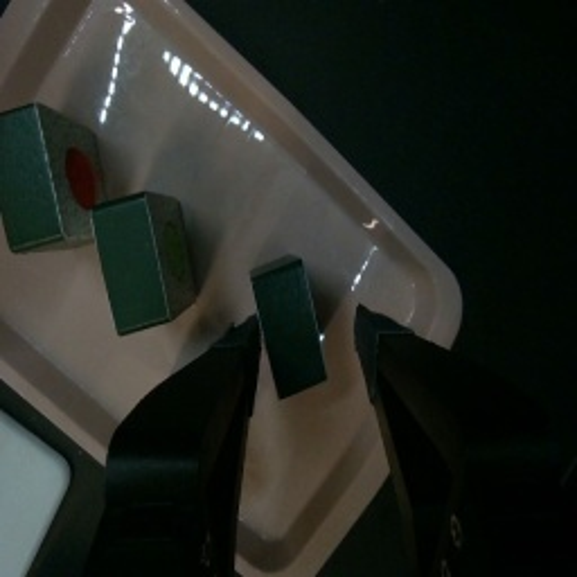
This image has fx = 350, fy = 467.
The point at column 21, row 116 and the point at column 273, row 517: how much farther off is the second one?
around 6.5cm
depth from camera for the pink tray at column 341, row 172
around 17.1cm
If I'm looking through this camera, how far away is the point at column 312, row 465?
around 19.2cm
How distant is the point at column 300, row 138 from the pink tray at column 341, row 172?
around 2.3cm
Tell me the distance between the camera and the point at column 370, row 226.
around 17.6cm
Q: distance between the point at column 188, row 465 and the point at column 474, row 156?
around 18.0cm
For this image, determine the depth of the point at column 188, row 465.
around 7.1cm
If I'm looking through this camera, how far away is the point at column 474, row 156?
around 18.3cm
